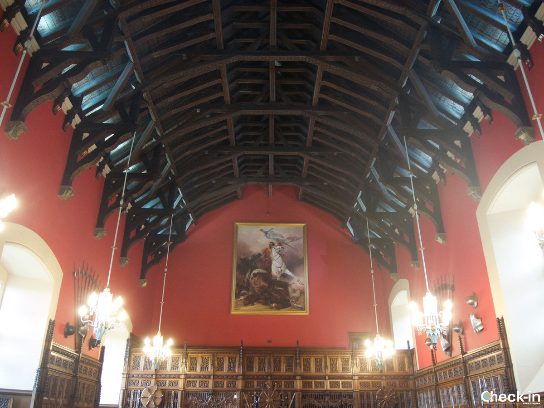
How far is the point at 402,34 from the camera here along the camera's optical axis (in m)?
7.26

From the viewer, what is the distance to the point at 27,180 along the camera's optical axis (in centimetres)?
661

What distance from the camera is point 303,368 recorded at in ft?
39.0

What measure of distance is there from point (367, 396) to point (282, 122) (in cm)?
748

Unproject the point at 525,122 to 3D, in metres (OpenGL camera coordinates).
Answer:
(3.44, 1.11, -5.98)

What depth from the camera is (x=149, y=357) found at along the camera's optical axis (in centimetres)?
1097

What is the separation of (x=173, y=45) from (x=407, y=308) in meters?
9.52

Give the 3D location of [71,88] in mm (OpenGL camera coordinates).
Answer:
(-3379, 1943, -7410)

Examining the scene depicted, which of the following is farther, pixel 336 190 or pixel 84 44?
pixel 336 190

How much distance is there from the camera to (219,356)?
12.0 m

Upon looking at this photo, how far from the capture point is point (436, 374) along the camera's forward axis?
9.68 m

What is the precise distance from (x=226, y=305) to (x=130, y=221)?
425 cm

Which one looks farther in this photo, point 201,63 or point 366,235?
point 366,235

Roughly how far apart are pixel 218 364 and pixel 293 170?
6.19 m

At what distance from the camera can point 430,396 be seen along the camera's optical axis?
33.2 ft

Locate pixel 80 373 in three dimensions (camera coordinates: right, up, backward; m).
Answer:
(-3.70, -3.29, -8.52)

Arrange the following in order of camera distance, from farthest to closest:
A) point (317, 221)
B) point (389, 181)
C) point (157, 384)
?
point (317, 221)
point (157, 384)
point (389, 181)

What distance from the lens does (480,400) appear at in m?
7.54

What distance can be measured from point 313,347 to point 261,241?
3716mm

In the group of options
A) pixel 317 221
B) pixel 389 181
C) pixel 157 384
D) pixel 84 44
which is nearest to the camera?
pixel 84 44

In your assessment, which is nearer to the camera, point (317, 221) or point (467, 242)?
point (467, 242)

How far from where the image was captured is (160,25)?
294 inches

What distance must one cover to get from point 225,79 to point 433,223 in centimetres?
531
